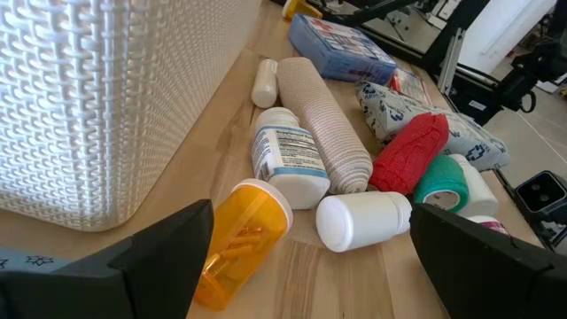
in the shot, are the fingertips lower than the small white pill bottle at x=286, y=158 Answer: yes
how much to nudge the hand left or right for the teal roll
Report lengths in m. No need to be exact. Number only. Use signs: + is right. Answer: +0.14
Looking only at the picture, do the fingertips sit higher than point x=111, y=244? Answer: yes
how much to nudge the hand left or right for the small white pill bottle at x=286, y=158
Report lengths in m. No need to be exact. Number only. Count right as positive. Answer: -0.01
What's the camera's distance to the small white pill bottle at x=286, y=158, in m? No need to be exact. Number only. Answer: 0.21
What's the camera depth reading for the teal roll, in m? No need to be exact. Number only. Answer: 0.27
